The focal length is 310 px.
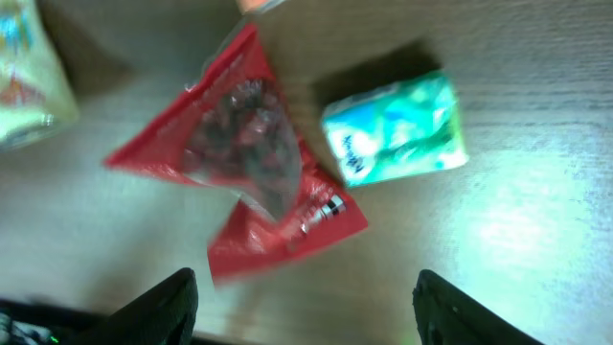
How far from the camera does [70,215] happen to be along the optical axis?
352 mm

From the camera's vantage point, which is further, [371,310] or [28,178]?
[28,178]

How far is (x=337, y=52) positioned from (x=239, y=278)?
0.25m

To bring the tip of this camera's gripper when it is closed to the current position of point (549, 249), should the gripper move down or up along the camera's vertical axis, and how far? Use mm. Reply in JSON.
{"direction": "down", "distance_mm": 21}

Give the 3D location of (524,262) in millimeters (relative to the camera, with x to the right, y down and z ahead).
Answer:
(166, 68, 231)

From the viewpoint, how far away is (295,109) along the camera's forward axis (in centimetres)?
21.6

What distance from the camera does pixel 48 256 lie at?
1.360ft

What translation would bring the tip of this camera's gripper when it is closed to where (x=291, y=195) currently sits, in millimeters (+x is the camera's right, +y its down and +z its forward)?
(-8, -18, 126)

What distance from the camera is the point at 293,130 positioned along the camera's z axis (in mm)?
218

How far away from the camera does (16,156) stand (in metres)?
0.32

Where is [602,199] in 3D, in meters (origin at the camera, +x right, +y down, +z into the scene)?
(0.188, 0.018, 0.194)

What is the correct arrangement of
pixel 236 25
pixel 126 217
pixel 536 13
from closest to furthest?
1. pixel 536 13
2. pixel 236 25
3. pixel 126 217

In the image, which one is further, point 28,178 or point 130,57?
point 28,178

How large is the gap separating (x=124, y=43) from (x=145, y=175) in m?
0.12

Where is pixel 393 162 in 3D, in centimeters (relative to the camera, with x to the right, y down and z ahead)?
(5.4, -0.5, 18.8)

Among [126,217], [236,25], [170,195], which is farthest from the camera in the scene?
[126,217]

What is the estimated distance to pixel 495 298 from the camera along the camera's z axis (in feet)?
0.84

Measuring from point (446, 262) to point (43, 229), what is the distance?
1.505ft

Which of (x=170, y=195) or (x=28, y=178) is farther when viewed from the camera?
(x=28, y=178)

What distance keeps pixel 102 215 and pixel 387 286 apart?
305 millimetres

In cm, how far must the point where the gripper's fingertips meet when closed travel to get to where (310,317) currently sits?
26.8

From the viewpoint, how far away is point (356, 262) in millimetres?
274

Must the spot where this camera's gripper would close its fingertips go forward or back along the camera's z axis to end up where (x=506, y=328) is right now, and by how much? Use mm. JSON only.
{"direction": "back", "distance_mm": 34}

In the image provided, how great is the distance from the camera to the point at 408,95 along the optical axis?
0.17m

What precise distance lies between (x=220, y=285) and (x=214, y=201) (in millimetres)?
117

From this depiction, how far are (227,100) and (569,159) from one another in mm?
210

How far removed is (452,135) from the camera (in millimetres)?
174
